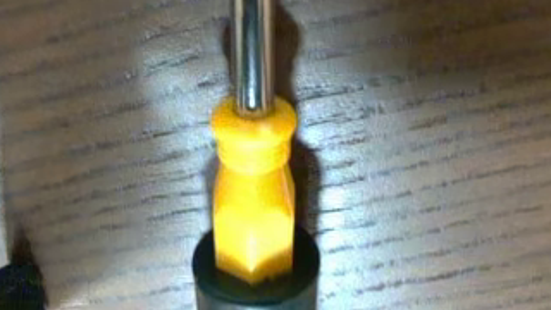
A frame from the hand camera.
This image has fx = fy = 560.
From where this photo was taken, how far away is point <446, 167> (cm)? 8.2 cm, roughly.
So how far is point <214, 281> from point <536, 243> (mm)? It's about 52 mm.
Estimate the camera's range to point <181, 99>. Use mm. The depth is 77 mm.
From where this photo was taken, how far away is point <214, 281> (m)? Roughly 0.078 m.
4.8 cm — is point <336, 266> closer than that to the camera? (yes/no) no
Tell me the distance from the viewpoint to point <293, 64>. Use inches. 2.9 in from the camera.
